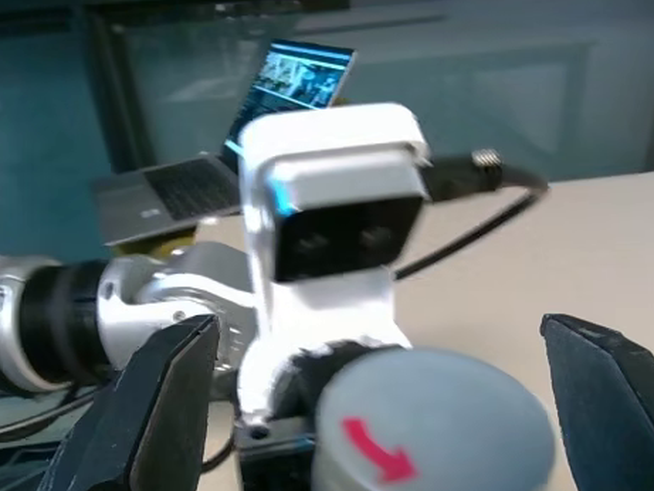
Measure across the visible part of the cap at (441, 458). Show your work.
Real size ≈ 4.8 cm
Opposite edges: (315, 454), (553, 462)
Size in pixels = √((553 - 315)² + (462 - 454)²) = 238 px
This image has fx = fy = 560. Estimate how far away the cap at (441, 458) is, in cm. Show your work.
Depth = focal length × real size / size in pixels = 560 × 4.8 / 238 = 11.3 cm
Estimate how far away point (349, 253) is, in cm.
16.6
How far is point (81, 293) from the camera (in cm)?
25.8
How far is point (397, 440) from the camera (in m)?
0.115
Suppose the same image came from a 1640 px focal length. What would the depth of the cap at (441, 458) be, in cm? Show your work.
Depth = focal length × real size / size in pixels = 1640 × 4.8 / 238 = 33.1 cm
